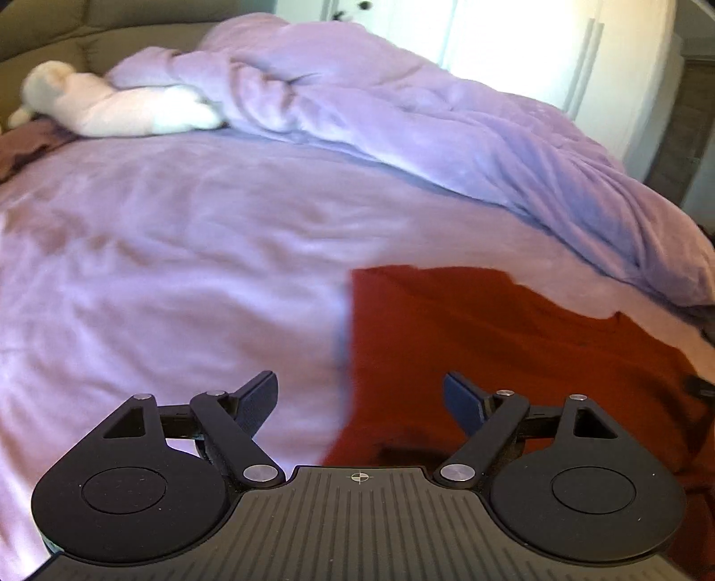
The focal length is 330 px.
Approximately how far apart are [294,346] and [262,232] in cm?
15.6

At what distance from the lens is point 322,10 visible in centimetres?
175.0

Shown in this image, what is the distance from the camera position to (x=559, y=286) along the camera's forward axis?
15.29 inches

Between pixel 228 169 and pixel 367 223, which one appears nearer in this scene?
pixel 367 223

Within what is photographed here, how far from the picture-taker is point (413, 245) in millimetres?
388

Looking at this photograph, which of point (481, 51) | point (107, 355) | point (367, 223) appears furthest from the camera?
point (481, 51)

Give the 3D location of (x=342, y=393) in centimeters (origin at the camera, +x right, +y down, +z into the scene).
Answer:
(-1.1, 6.8, 22.7)

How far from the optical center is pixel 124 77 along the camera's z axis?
0.553 m

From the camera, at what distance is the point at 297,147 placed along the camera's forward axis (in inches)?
23.02

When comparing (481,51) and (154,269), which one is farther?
(481,51)

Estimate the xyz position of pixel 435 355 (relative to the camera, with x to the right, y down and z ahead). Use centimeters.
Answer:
(5.8, 4.5, 24.7)

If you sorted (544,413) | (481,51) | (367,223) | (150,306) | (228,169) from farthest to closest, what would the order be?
(481,51) > (228,169) > (367,223) > (150,306) > (544,413)

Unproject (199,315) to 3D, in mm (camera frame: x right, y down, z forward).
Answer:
(-130, 16, 253)

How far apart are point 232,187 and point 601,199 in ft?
1.905

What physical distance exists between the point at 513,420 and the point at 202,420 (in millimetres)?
84

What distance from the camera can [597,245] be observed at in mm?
448

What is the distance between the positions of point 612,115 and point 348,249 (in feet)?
8.996

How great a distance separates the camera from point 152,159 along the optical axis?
0.470 metres

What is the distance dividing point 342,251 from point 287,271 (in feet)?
0.228

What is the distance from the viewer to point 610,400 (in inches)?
9.22

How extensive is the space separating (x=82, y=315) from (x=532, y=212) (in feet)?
2.069

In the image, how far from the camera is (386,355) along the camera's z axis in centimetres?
24.1

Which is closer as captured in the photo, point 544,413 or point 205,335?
point 544,413
